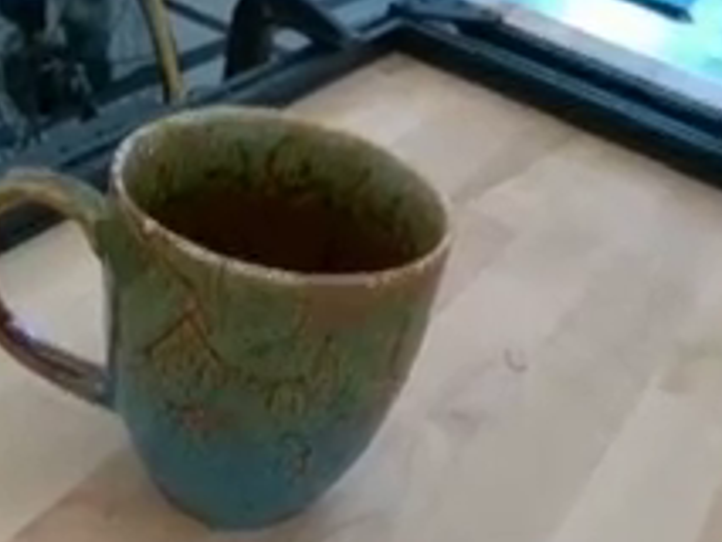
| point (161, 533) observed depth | 36.0 cm |
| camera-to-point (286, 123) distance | 37.8 cm |
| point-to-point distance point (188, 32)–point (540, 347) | 270.8 cm |
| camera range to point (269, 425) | 32.5 cm |
